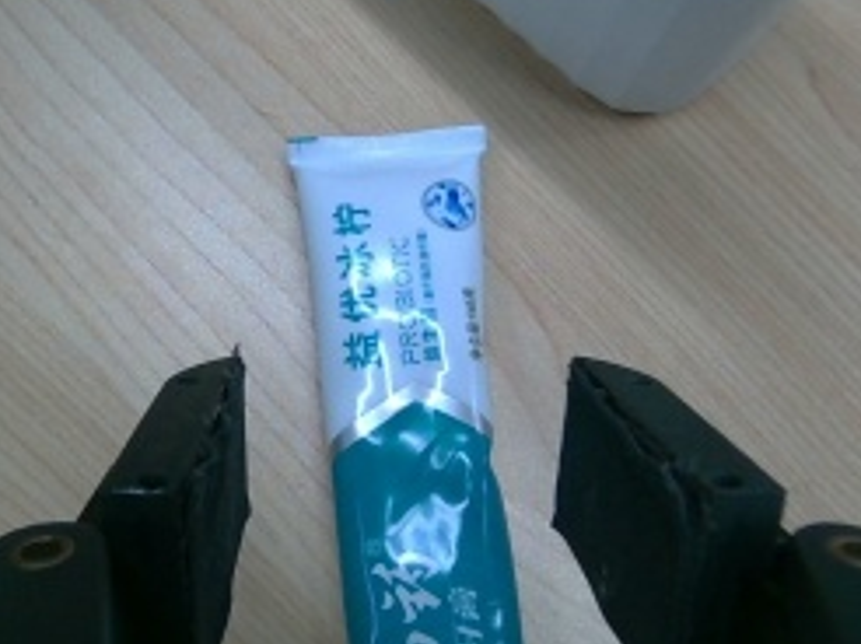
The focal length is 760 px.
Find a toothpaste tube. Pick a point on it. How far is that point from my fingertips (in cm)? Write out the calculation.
Where the fingertips would meet: pixel (401, 425), depth ≈ 11.2 cm
Toothpaste tube: pixel (390, 201), depth ≈ 16.6 cm
Ahead = object depth - fingertip depth = 16.6 - 11.2 = 5.4 cm
Right of the fingertips ≈ 0.2 cm
Down from the fingertips ≈ -4.5 cm
Total distance = √(ahead² + right² + down²) = √(5.4² + 0.2² + (-4.5)²) = 7.0 cm
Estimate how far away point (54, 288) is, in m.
0.176
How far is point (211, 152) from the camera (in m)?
0.184
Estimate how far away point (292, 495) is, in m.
0.168
